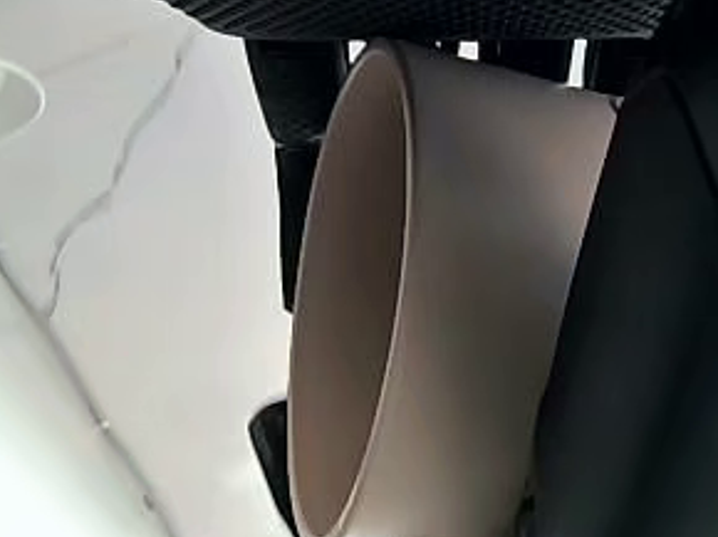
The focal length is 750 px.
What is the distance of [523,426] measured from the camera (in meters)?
0.099

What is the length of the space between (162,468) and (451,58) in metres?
0.771

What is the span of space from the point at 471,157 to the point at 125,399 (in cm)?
77.1

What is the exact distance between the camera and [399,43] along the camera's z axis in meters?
0.104

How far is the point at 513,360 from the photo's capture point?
9.7 centimetres

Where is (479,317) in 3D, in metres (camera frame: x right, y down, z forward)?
(0.016, 0.006, 0.096)

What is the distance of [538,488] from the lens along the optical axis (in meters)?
0.091

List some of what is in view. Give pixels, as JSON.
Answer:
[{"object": "mug", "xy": [419, 283]}]

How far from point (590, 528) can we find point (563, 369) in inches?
0.65

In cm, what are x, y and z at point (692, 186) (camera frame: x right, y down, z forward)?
(2.8, -0.7, 5.8)

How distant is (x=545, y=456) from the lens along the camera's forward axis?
0.086 m

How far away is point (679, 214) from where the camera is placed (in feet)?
0.199

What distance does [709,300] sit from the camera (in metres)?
0.060

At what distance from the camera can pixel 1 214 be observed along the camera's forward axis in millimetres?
810
